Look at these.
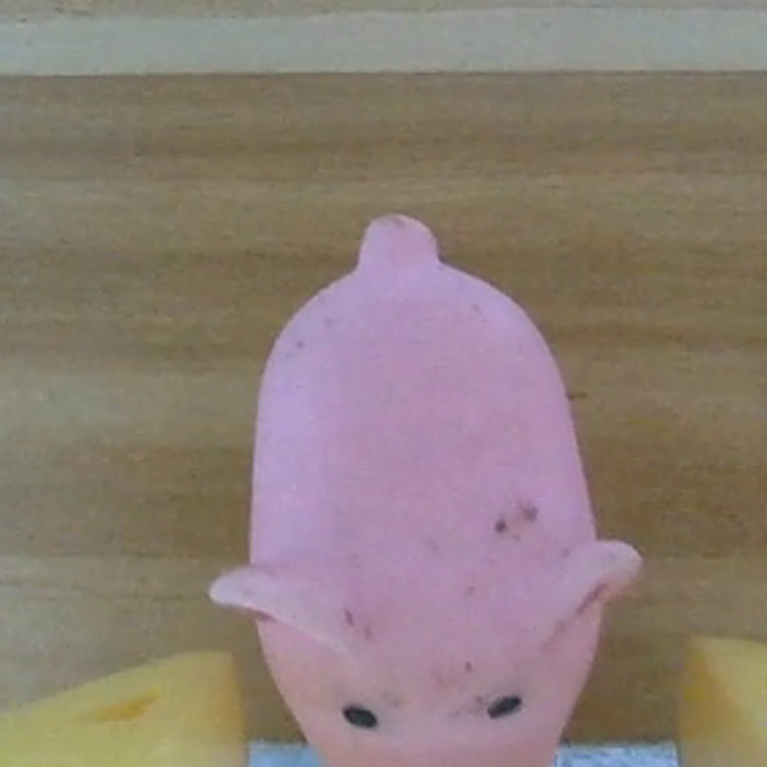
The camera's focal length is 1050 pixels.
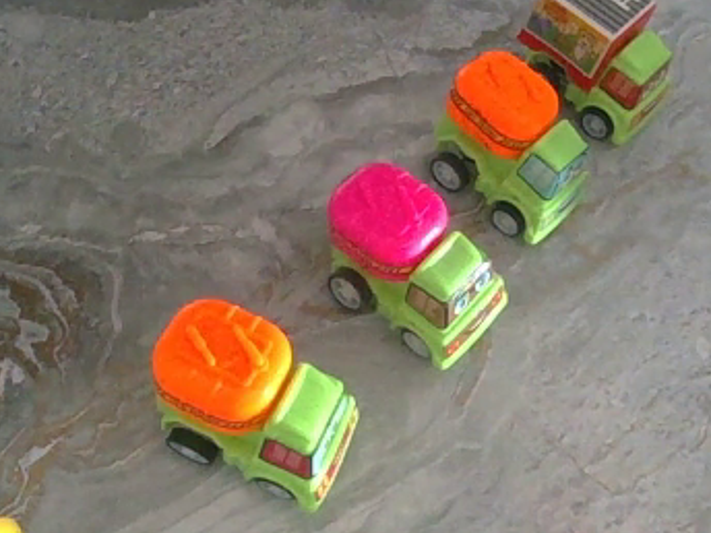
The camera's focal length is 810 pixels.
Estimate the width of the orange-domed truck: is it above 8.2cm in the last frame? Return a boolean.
False
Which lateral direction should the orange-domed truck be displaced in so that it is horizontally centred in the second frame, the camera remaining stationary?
Right
